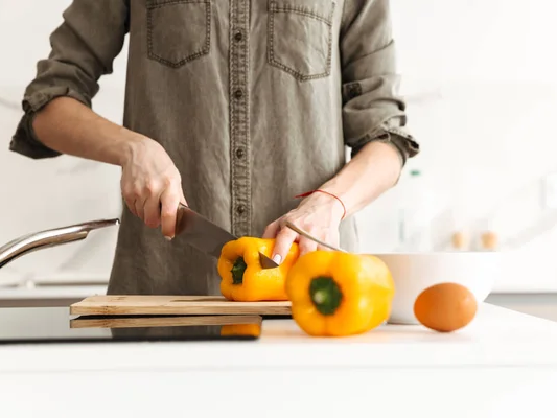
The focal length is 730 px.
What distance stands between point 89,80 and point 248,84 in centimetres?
30

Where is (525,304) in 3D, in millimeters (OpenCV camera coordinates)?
(781, 303, 2318)

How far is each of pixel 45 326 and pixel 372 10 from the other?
90cm

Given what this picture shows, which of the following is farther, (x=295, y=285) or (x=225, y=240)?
(x=225, y=240)

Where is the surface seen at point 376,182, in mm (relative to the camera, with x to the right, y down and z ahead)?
(159, -43, 1183)

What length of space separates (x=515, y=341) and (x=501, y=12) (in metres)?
2.34

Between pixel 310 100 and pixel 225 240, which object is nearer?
pixel 225 240

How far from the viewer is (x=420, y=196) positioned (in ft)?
8.73

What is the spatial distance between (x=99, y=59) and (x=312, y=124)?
1.39 ft

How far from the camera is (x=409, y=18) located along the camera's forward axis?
2709 millimetres

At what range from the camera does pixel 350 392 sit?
1.89 feet

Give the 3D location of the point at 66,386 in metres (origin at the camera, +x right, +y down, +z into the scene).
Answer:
(-0.16, 0.14, 0.57)

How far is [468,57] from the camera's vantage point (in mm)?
2726

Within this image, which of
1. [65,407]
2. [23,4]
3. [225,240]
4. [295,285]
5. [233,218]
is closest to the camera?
[65,407]

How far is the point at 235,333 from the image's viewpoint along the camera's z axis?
0.65 meters

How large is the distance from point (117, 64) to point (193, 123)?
1473 mm

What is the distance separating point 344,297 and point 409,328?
4.8 inches

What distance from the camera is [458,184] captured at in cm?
268

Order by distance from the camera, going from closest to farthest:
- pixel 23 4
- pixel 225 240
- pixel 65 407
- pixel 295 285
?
pixel 65 407 → pixel 295 285 → pixel 225 240 → pixel 23 4

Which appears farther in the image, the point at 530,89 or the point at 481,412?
the point at 530,89

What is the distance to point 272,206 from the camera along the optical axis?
1.31m

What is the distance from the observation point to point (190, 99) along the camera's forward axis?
130 centimetres

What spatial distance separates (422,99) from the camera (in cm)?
270
